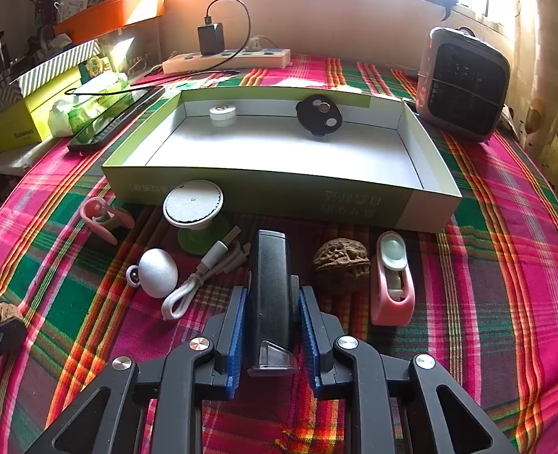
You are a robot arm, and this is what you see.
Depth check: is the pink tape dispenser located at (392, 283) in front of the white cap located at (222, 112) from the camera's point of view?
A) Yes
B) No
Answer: A
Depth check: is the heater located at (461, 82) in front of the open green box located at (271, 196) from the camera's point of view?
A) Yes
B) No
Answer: B
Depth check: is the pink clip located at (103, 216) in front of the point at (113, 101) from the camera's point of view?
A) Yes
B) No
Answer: A
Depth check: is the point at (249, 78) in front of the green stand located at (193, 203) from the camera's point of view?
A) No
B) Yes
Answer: A
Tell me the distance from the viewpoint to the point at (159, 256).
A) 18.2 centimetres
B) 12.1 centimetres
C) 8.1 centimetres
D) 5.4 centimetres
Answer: B
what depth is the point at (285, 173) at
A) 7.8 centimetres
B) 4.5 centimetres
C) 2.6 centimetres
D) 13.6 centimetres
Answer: D
